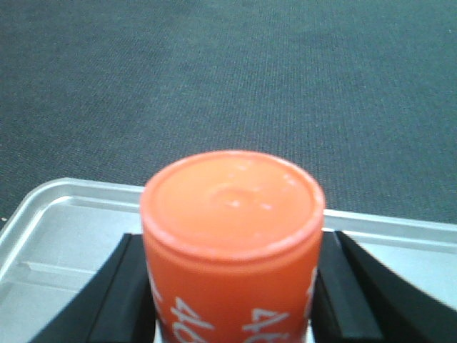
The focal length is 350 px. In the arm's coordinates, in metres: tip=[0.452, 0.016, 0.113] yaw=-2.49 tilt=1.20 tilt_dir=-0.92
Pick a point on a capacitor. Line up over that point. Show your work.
Capacitor: pixel (232, 215)
Where the gripper would land: (229, 247)
Gap right in the image: about 0.000 m
Gap up in the image: about -0.020 m (measured parallel to the ground, though from here the point appears above the landing spot)
Image right, in the arm's axes = (cos(yaw), sin(yaw)) = (cos(-2.49), sin(-2.49)) = (-0.795, -0.606)
Image up, in the arm's axes = (-sin(yaw), cos(yaw)) = (0.606, -0.795)
Move = gap right * image right + gap up * image up = 0.000 * (-0.795, -0.606) + (-0.020) * (0.606, -0.795) = (-0.012, 0.016) m
Goal = tip + move = (0.452, 0.016) + (-0.012, 0.016) = (0.440, 0.032) m
Distance to move = sqrt((-0.012)^2 + 0.016^2) = 0.02000 m
Lined up before moving (within 0.02 m)? 0.02000 >= 0.02, so no
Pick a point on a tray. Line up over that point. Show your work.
Tray: pixel (65, 229)
Where the gripper would land: (229, 247)
Gap right in the image: about -0.078 m
Gap up in the image: about 0.036 m
Image right, in the arm's axes = (cos(yaw), sin(yaw)) = (cos(-2.49), sin(-2.49)) = (-0.795, -0.606)
Image up, in the arm's axes = (-sin(yaw), cos(yaw)) = (0.606, -0.795)
Move = gap right * image right + gap up * image up = -0.078 * (-0.795, -0.606) + 0.036 * (0.606, -0.795) = (0.084, 0.019) m
Goal = tip + move = (0.452, 0.016) + (0.084, 0.019) = (0.536, 0.035) m
Distance to move = sqrt(0.084^2 + 0.019^2) = 0.086 m
Lined up before moving (within 0.02 m)? 0.086 >= 0.02, so no
